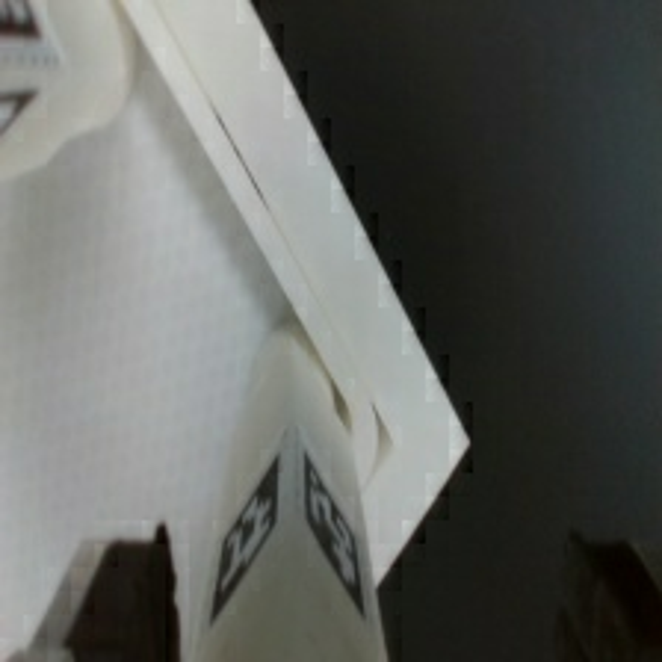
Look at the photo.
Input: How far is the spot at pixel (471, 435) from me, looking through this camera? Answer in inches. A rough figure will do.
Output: 8
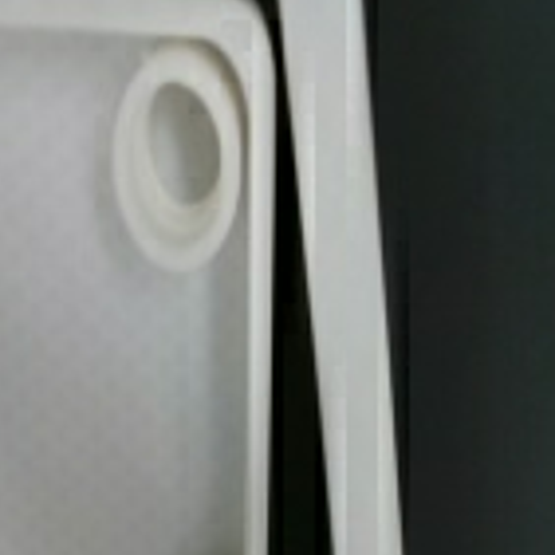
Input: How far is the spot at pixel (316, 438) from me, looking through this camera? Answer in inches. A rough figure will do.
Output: 8
